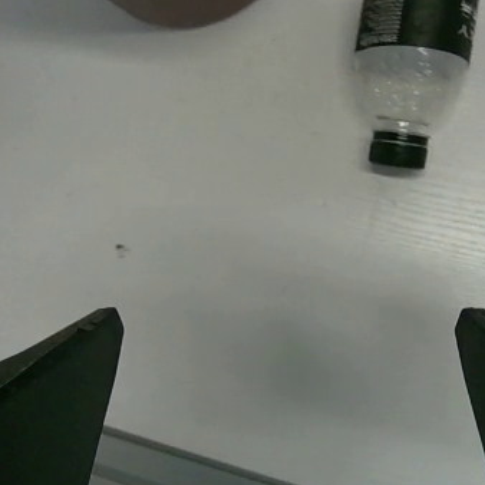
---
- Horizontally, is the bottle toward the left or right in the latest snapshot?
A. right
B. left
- A
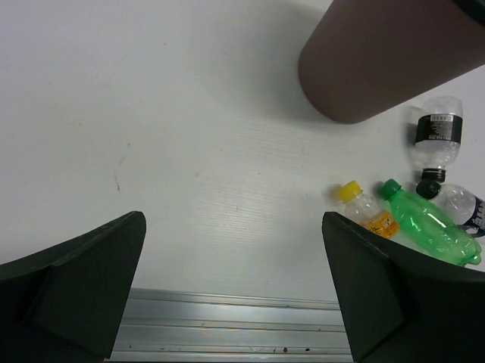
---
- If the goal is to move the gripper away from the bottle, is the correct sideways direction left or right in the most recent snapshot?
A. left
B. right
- A
